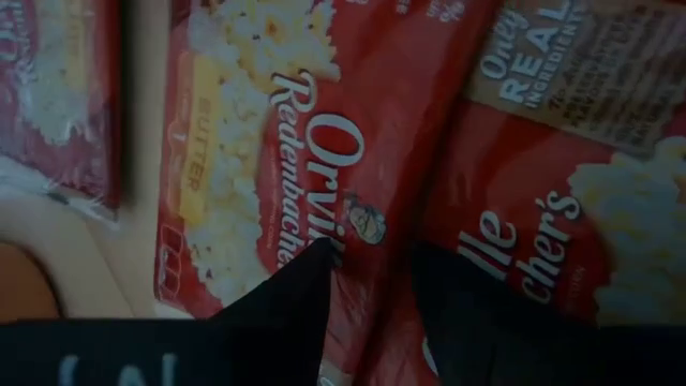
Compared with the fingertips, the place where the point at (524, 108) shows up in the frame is higher.
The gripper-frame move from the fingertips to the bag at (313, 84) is 1.9 cm left, 5.1 cm up and 0.9 cm forward.
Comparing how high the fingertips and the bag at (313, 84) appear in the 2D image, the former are lower.
